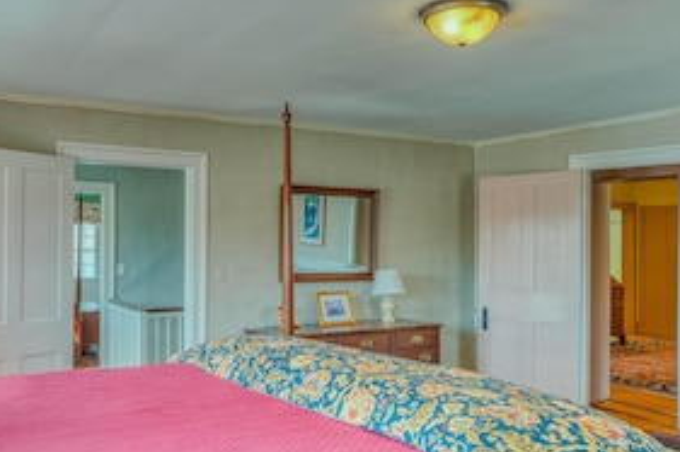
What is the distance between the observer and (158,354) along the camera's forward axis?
17.7 ft

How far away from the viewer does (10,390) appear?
221 centimetres

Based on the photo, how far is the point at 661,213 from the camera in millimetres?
9479

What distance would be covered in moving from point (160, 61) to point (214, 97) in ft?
2.65

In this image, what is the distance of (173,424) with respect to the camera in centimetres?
188

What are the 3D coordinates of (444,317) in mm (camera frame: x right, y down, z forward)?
(803, 749, 5788)

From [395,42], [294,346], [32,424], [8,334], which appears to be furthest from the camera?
[8,334]

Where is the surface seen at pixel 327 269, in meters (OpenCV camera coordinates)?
(-0.12, 0.33, 5.28)

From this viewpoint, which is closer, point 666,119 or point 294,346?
point 294,346

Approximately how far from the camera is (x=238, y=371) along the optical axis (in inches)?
97.8

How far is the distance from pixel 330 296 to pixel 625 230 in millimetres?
5708

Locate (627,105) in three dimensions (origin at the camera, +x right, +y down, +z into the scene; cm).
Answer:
(167, -70, 445)

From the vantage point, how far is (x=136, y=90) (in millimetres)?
3865

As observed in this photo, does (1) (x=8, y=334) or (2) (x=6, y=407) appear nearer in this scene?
(2) (x=6, y=407)

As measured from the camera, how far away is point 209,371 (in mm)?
2629

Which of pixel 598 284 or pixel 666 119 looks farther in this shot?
pixel 598 284

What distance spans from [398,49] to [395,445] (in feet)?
6.36

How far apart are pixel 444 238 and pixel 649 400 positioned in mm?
2142

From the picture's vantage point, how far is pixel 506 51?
3.23 metres

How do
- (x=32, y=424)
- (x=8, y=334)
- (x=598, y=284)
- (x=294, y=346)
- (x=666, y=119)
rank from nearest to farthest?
(x=32, y=424), (x=294, y=346), (x=8, y=334), (x=666, y=119), (x=598, y=284)

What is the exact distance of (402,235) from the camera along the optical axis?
5.59m

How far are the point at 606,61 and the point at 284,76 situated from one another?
1498 millimetres

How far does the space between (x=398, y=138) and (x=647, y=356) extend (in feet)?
14.4
